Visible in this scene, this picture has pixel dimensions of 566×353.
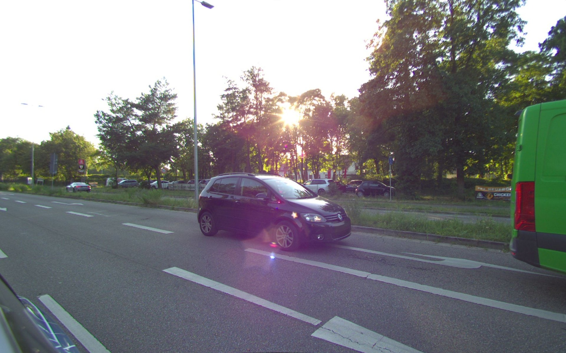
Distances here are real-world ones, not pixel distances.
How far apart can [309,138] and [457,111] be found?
79.7ft

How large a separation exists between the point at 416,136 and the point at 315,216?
1788 centimetres

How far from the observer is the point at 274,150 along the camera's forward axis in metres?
44.2

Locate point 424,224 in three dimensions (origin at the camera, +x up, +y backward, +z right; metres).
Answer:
(-1.22, -7.55, 3.74)

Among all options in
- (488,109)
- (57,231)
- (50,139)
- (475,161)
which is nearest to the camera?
(57,231)

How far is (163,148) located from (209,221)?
3331 centimetres

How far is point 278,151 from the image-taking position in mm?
46273

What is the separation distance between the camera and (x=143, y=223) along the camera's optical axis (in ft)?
32.6

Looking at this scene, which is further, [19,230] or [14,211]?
[14,211]

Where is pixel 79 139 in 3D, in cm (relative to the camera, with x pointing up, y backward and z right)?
(825, -6912, -4687)

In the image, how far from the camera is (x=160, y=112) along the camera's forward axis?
3797 centimetres

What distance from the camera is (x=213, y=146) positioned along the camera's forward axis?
55.0 meters

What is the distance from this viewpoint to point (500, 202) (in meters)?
18.5

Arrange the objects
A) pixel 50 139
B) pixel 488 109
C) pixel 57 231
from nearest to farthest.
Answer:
pixel 57 231 < pixel 488 109 < pixel 50 139

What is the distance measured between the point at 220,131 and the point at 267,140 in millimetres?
11720

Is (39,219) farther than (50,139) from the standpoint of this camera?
No

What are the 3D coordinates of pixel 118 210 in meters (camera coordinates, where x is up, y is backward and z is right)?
(-1.64, -14.01, -7.63)

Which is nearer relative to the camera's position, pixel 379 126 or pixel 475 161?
pixel 475 161

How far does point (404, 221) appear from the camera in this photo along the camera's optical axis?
7.68 m

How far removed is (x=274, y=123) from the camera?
45809mm

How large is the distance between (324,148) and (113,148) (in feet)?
94.4

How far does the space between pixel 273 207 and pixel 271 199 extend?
0.20 m

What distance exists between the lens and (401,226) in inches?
296
